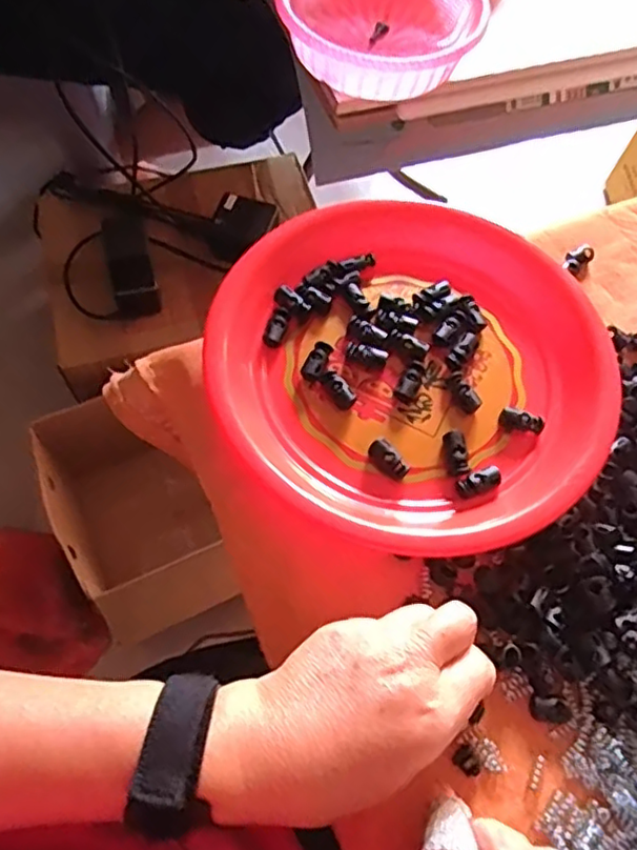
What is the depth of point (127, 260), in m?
0.797
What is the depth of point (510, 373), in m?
0.415
